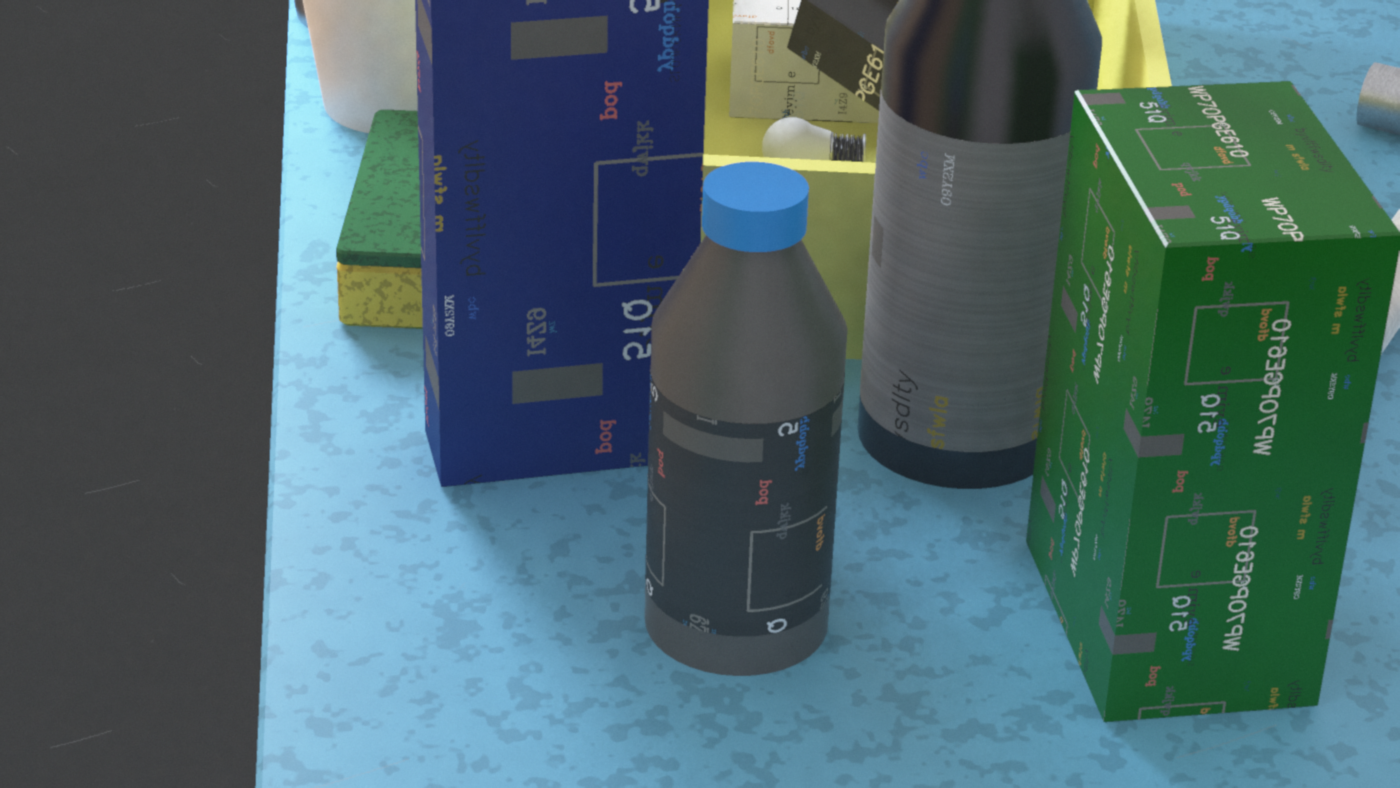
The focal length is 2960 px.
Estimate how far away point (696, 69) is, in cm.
91.6
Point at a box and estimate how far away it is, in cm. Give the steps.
Pixel: (1205, 395)
Endpoints: (1177, 716), (1246, 83)
Size in the image = √((1246 - 1177)² + (716 - 83)²) = 637 px
True size ≈ 19.0 cm
Depth = focal length × true size / size in the image = 2960 × 19.0 / 637 = 88.3 cm
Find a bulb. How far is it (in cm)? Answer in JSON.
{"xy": [810, 143], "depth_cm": 115.0}
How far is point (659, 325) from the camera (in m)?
0.86
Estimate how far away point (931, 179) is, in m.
0.93
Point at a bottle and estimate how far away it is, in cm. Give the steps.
Pixel: (744, 435)
Endpoints: (729, 675), (759, 162)
Size in the image = √((759 - 729)² + (675 - 162)²) = 514 px
True size ≈ 15.9 cm
Depth = focal length × true size / size in the image = 2960 × 15.9 / 514 = 91.6 cm
